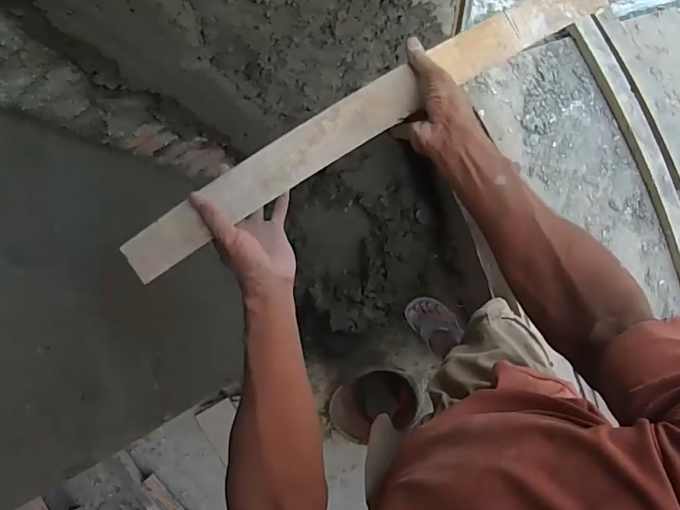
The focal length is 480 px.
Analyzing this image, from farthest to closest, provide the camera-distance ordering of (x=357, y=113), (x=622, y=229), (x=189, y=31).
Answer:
(x=622, y=229)
(x=189, y=31)
(x=357, y=113)

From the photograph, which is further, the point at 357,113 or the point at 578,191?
the point at 578,191

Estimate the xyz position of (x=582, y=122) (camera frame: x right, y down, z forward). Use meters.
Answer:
(0.572, -0.309, 0.999)

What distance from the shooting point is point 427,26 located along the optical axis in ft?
2.743

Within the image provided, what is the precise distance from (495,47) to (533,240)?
25.4 centimetres

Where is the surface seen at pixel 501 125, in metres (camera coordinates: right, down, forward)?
(0.358, -0.285, 0.994)

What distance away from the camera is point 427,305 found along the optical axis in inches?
52.95

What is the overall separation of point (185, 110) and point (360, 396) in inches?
36.46

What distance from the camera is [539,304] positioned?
40.9cm

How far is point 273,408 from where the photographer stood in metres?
0.439

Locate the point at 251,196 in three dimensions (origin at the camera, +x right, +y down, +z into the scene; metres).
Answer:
(-0.097, -0.065, 0.521)

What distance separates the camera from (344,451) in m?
1.357

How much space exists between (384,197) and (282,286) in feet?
2.816

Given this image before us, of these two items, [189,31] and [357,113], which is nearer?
[357,113]

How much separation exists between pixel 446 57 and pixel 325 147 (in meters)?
0.176

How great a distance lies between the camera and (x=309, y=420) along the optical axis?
1.451 feet

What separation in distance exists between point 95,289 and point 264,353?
0.317 meters

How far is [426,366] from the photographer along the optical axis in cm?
136.2

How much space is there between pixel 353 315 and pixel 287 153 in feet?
2.853

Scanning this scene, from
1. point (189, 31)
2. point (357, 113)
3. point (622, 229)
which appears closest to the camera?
point (357, 113)

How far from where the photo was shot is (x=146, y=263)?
0.522m

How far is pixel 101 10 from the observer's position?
17.39 inches
